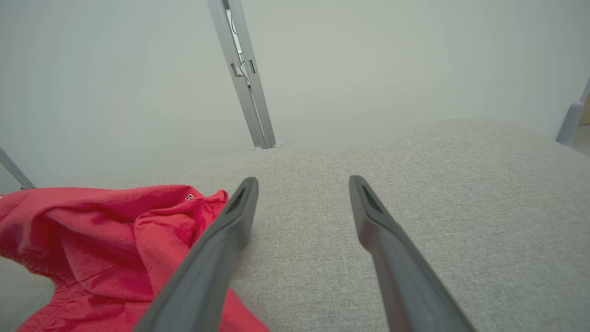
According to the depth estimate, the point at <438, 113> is 67.8 cm from the camera.
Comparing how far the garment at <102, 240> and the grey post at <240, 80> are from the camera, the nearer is the garment.
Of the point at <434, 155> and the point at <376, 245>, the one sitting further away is the point at <434, 155>.
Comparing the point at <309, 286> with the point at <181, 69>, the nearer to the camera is the point at <309, 286>.
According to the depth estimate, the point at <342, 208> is 25.6 cm from the camera.
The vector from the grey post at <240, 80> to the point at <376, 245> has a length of 65.8 cm.
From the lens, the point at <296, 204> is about 27.6 cm away.
